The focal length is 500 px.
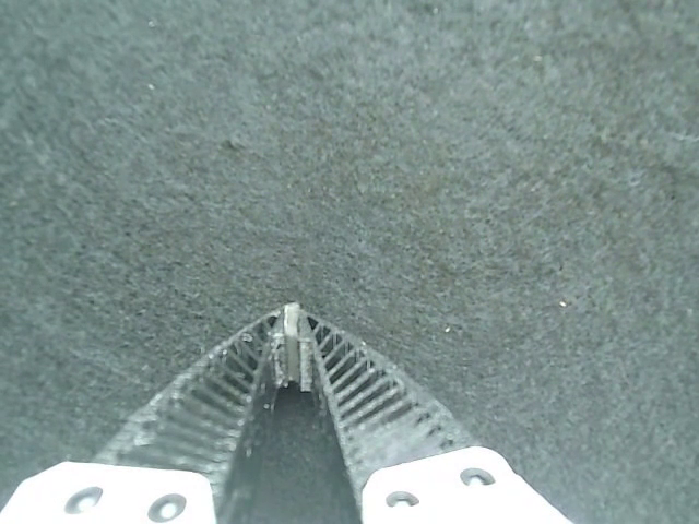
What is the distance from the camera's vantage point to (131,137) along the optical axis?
128 mm

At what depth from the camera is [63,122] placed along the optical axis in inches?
5.01

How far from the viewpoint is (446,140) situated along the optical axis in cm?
13.2

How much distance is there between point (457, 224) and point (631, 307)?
0.183ft

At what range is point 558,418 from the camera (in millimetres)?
145

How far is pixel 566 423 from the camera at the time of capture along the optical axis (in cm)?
14.5

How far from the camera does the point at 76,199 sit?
0.130 meters

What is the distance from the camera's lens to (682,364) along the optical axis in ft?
0.471

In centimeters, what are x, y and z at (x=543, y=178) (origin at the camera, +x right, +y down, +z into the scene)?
(5.5, -2.0, 13.4)

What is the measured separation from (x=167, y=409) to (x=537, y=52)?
0.122m

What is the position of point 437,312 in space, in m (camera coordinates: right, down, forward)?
(0.028, 0.016, 0.139)

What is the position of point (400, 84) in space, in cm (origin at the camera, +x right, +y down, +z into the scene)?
(1.6, -4.4, 12.9)

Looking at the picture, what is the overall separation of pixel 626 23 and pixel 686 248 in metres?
0.063

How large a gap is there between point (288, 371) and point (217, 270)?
35 millimetres

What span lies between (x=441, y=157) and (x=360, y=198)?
0.024 metres

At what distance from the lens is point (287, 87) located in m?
0.128

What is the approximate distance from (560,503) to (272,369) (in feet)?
0.331

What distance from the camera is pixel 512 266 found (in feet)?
0.450
